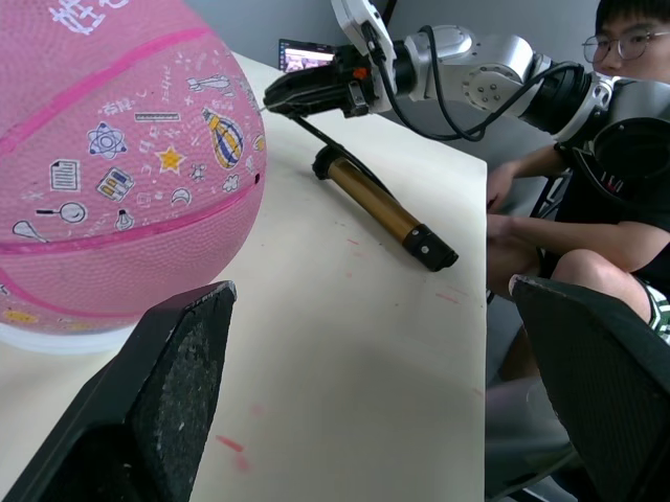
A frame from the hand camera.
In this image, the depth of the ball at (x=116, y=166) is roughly 14.0 cm.
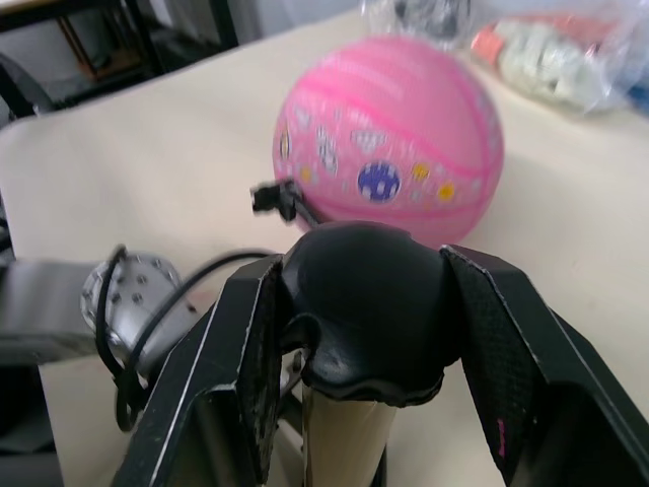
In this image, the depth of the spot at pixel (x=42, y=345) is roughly 24.5 cm.
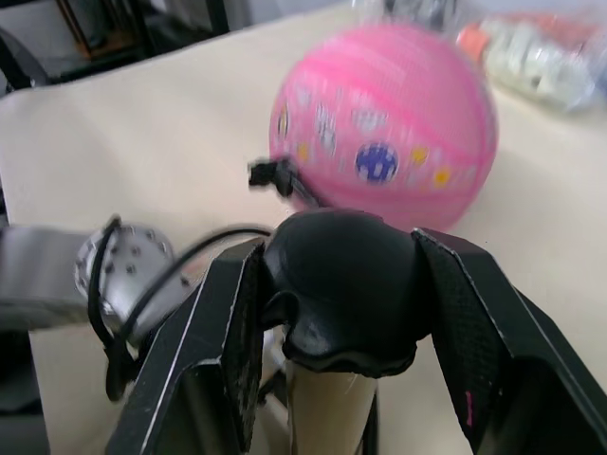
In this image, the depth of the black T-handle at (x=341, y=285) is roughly 7.5 cm.
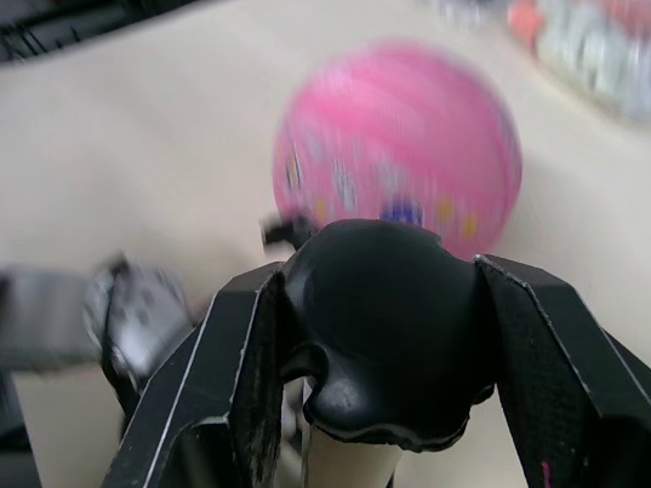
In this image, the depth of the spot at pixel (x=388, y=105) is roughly 28.9 cm.
